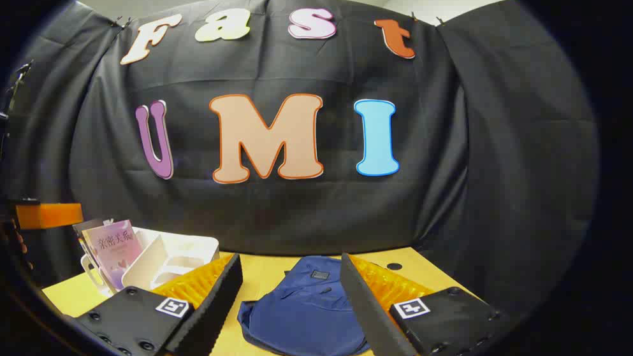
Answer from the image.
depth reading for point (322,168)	68 centimeters
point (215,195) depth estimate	64 centimeters
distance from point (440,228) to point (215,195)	95 centimeters
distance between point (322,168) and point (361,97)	32 centimeters
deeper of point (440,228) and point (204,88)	point (440,228)
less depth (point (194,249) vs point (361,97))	point (194,249)
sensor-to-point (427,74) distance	69 centimeters
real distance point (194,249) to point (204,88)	56 centimeters
